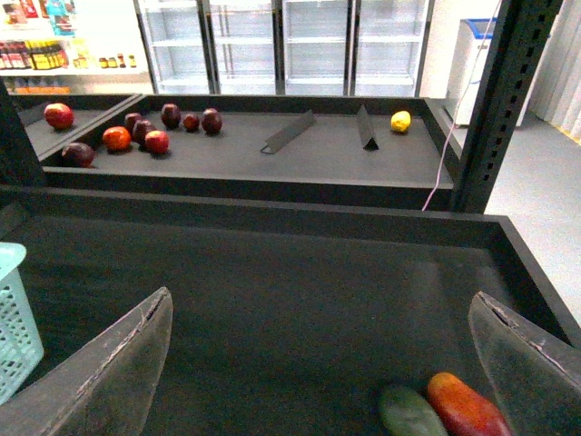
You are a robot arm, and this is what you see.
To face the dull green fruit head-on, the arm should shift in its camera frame down.
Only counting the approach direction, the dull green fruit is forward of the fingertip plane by 19.0 cm.
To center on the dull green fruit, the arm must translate right.
